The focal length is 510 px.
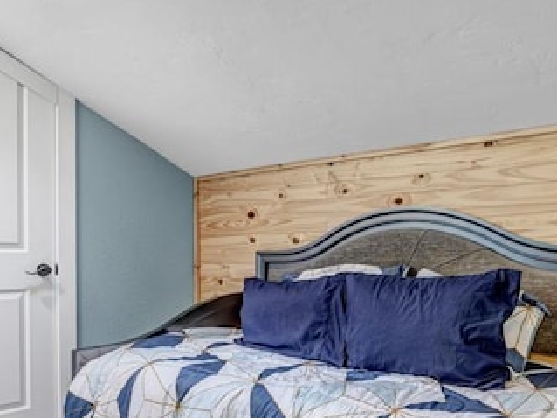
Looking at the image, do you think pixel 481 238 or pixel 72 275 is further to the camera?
pixel 72 275

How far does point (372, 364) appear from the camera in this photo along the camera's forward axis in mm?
1639

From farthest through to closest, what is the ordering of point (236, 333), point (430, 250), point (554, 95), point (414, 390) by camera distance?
point (236, 333) → point (430, 250) → point (554, 95) → point (414, 390)

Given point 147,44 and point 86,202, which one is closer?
point 147,44

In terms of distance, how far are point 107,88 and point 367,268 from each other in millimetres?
1543

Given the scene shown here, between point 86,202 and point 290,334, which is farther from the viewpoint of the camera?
point 86,202

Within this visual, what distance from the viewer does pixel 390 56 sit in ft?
6.19

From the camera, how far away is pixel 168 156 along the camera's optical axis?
10.7 feet

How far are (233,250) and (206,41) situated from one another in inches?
53.0

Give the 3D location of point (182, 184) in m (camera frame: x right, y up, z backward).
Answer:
(-0.57, 0.14, -3.35)

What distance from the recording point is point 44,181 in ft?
9.10

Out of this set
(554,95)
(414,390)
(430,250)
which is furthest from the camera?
(430,250)

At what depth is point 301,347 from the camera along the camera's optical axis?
193 cm

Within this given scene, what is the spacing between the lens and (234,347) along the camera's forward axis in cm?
210

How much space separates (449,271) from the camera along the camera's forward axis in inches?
81.7

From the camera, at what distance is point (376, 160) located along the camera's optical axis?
8.12ft

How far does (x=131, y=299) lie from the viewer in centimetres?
304

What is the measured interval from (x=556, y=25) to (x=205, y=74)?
1.41m

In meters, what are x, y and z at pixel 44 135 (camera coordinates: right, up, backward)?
(-1.12, 0.34, -2.79)

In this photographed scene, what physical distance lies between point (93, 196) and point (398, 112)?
1.71 meters

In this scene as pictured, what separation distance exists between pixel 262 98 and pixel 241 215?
0.91 metres

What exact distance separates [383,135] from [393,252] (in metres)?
0.53

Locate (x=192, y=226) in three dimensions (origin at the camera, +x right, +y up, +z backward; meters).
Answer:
(-0.52, -0.12, -3.40)
